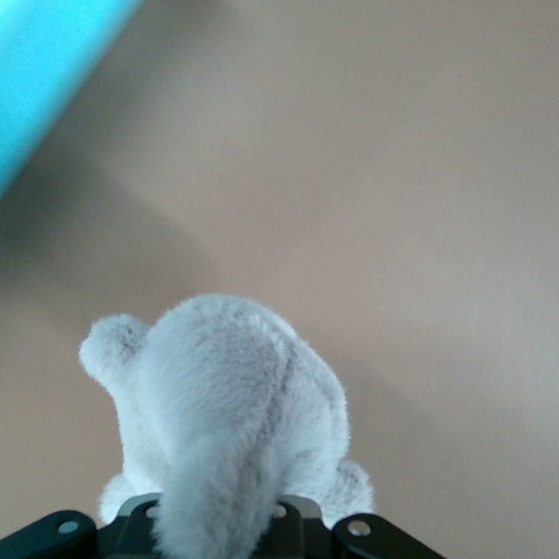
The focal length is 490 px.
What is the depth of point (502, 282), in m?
0.315
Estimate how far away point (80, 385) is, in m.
0.345
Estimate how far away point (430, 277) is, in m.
0.317
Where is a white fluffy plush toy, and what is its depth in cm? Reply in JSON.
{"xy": [233, 410], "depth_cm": 15.3}
